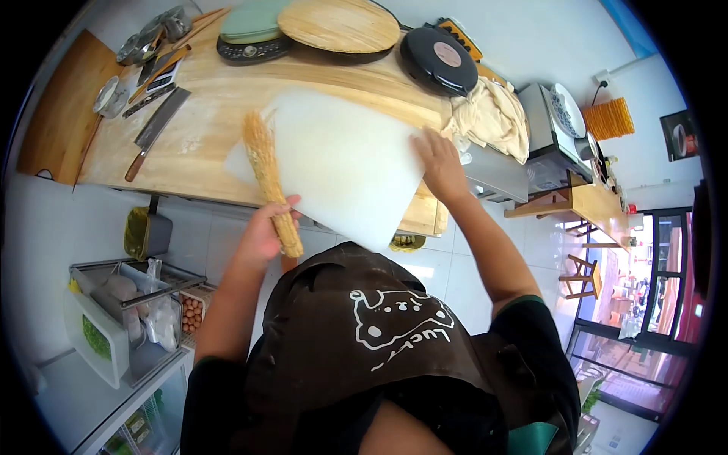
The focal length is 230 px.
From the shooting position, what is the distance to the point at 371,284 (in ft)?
1.263

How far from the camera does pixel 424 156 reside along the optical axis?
0.435 meters

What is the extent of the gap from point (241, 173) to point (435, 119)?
0.562m

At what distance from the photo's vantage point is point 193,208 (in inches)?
47.78

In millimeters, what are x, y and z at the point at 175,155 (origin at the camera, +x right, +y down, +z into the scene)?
(-509, -237, 487)

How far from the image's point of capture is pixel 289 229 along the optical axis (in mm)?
418

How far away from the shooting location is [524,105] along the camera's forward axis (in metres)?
0.722

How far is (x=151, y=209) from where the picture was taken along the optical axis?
1.111 metres

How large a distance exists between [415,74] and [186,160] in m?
0.718

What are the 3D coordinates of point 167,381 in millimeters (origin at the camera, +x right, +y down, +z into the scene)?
(-931, 714, 702)

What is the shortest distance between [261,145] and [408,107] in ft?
1.476

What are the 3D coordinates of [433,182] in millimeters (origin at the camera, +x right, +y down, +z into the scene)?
(153, -106, 419)

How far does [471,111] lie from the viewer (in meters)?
0.599

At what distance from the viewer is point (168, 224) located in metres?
1.190

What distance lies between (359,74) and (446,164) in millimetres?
432

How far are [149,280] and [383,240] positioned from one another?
113.6 cm

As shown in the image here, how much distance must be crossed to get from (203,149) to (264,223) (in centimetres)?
34.8

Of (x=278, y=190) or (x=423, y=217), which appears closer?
(x=278, y=190)

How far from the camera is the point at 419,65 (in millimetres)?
559
